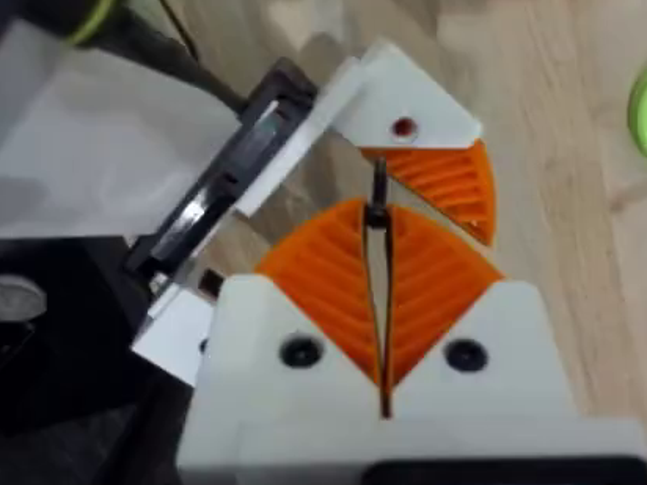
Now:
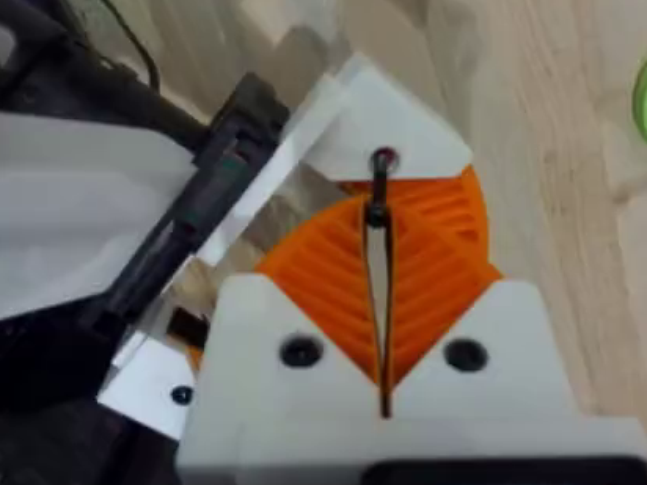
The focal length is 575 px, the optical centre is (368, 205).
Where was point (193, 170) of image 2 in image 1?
[238, 125]
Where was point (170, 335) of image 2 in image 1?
[201, 289]
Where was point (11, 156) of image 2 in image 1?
[98, 78]
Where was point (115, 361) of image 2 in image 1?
[150, 312]
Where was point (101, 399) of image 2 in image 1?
[134, 348]
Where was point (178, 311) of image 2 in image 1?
[208, 272]
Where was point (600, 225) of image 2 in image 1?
[597, 231]
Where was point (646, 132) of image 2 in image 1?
[639, 140]
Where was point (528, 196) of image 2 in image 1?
[529, 201]
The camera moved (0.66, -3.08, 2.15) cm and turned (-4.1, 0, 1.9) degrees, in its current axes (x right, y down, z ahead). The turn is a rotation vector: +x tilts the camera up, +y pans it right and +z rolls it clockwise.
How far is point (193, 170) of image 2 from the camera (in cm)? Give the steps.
In image 1: (238, 125)
Lens distortion: small
Without the rotation = (238, 125) rotated by (4.1, 0, -1.9) degrees = (233, 87)
Shift in y = 87 - 170 = -83 px
Pixels from centre = 87 - 205 = -118 px
Depth = (focal length · move down - pixels from centre · move ahead) / shift = (575 · (-3.08) - (-118) · 2.15) / (-83) = (-1771 - (-253.7)) / (-83) = -1517.3 / (-83) = 18.3 cm
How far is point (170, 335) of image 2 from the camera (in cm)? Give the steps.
In image 1: (201, 289)
Lens distortion: small
Without the rotation = (201, 289) rotated by (4.1, 0, -1.9) degrees = (205, 253)
Shift in y = 253 - 335 = -82 px
Pixels from centre = 253 - 205 = 48 px
Depth = (focal length · move down - pixels from centre · move ahead) / shift = (575 · (-3.08) - 48 · 2.15) / (-82) = (-1771 - 103.2) / (-82) = -1874.2 / (-82) = 22.9 cm
